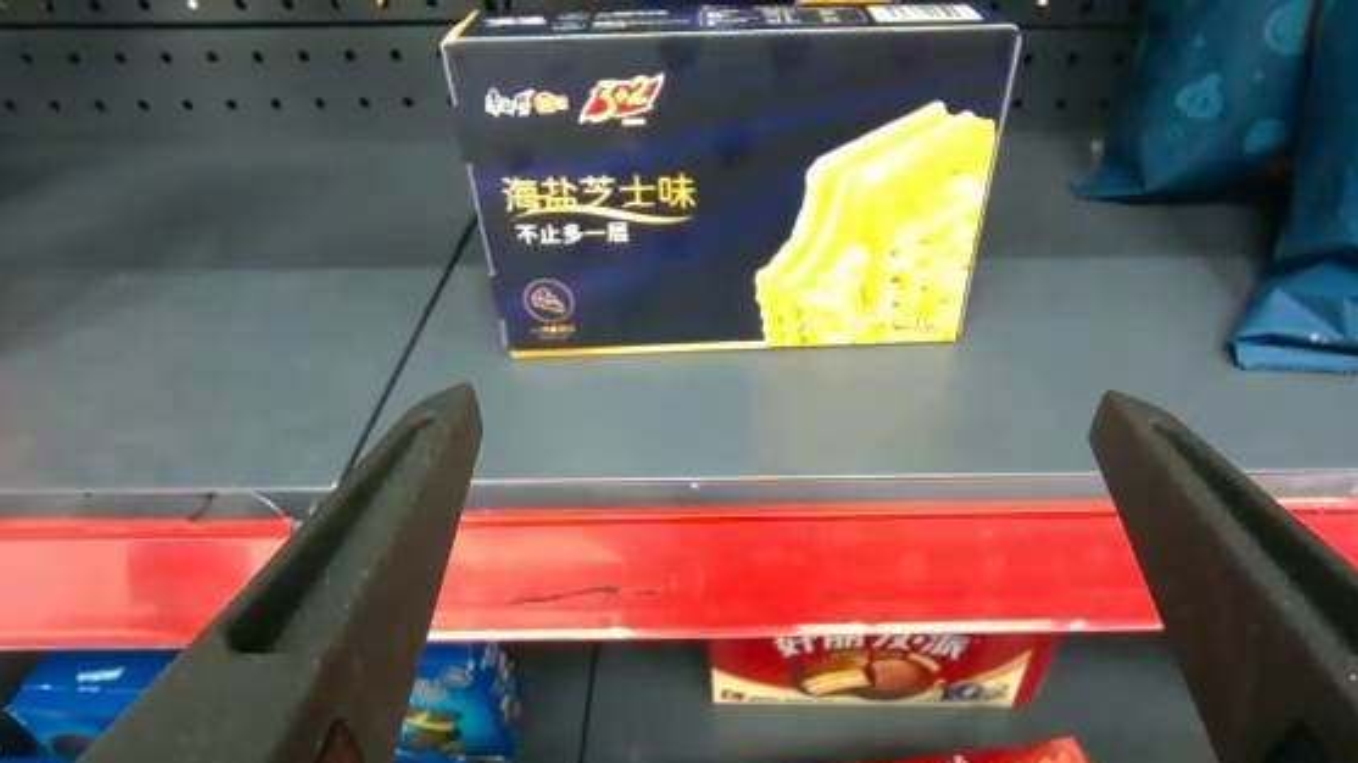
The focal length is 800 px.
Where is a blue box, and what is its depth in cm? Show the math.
Position in the image: (727, 184)
Edges: (471, 186), (992, 168)
Size in pixels = √((992 − 471)² + (186 − 168)²) = 521 px
Real size ≈ 15.7 cm
Distance from the camera = focal length × real size ÷ size in pixels = 800 × 15.7 ÷ 521 = 24.1 cm
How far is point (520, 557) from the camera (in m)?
0.230
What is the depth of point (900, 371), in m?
0.270
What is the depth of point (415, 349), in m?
0.285
